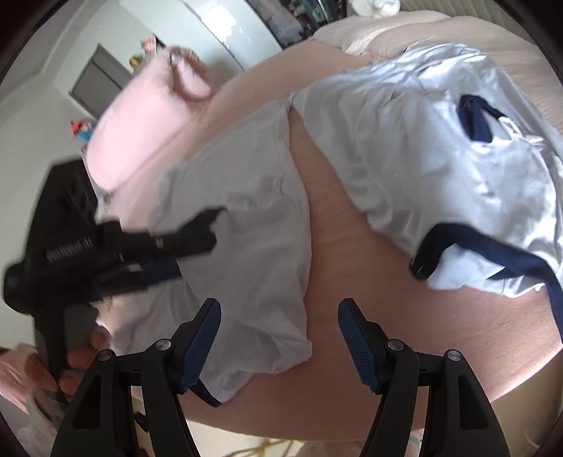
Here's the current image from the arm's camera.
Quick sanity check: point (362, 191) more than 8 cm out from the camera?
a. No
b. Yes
b
